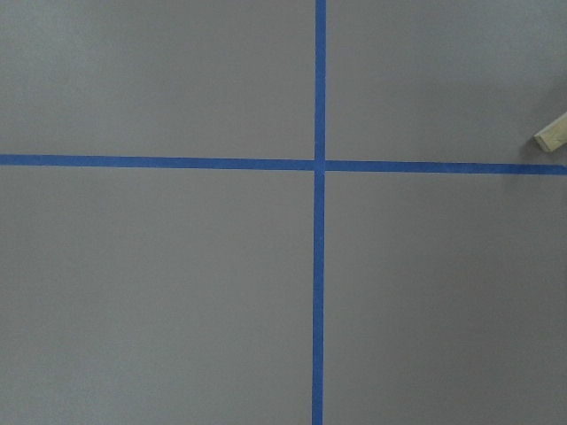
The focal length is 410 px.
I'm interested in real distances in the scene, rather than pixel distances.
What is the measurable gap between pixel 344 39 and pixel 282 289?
243mm

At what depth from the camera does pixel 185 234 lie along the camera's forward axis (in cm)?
38.2

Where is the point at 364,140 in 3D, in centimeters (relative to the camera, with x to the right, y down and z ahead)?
(7.6, -7.0, 38.8)

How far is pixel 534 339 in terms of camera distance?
1.266 ft

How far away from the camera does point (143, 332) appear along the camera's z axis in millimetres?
378

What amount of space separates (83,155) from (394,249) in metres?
0.302

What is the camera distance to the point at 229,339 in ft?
1.246

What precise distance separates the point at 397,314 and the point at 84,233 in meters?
0.299

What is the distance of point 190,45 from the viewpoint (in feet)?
1.269

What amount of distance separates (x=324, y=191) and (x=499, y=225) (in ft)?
0.551

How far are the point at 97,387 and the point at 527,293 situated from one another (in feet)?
1.339

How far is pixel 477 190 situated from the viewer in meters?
0.389

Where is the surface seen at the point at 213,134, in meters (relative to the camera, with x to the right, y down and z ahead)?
(-0.066, -0.076, 0.385)

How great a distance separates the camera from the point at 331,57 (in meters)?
0.389

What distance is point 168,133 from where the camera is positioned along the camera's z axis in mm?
384

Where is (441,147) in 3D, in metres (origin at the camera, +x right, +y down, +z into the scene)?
(0.149, -0.064, 0.389)

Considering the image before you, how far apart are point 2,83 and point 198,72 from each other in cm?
18.3

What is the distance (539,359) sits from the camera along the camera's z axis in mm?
386
